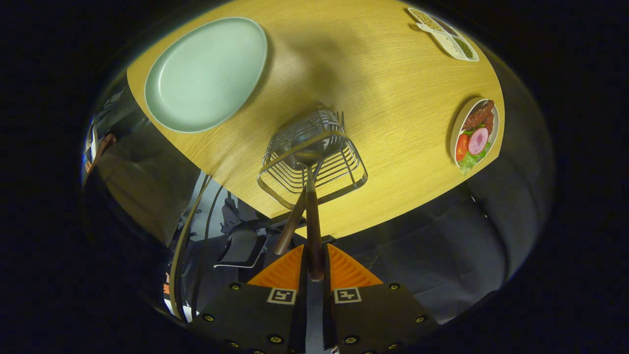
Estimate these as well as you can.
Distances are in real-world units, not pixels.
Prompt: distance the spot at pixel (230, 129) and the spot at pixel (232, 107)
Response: Looks like 4.8 cm.

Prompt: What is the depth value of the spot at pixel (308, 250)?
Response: Depth: 12.4 cm.

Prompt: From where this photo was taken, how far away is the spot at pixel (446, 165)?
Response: 28.5 cm.

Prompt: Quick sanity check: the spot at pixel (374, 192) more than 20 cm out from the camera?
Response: yep

